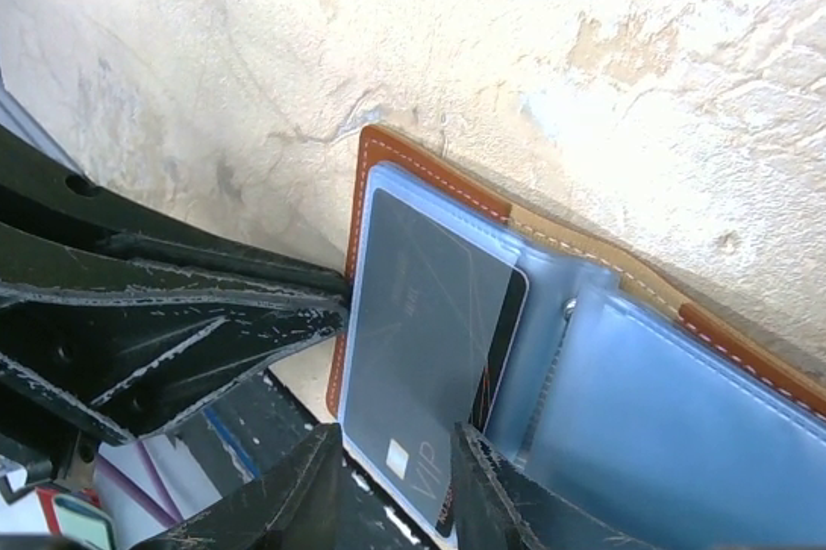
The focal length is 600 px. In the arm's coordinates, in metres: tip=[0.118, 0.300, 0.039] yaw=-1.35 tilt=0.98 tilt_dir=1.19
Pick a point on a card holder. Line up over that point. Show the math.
Card holder: pixel (661, 438)
Spot straight below the gripper: (440, 418)
Error right in the image ≈ 0.058 m
Error up in the image ≈ 0.018 m (as if seen from straight overhead; perspective puts the point's pixel below the landing spot)
Image right, in the arm's axes = (cos(yaw), sin(yaw)) = (cos(-1.35), sin(-1.35)) = (0.219, -0.976)
Image up, in the arm's axes = (-sin(yaw), cos(yaw)) = (0.976, 0.219)
Move = error right × image right + error up × image up = 0.058 × (0.219, -0.976) + 0.018 × (0.976, 0.219) = (0.030, -0.053) m
Goal = tip + move = (0.118, 0.300) + (0.030, -0.053) = (0.148, 0.247) m
Length of the move = √(0.030² + (-0.053)²) = 0.061 m
Lined up already (within 0.02 m)? 0.061 ≥ 0.02, so no
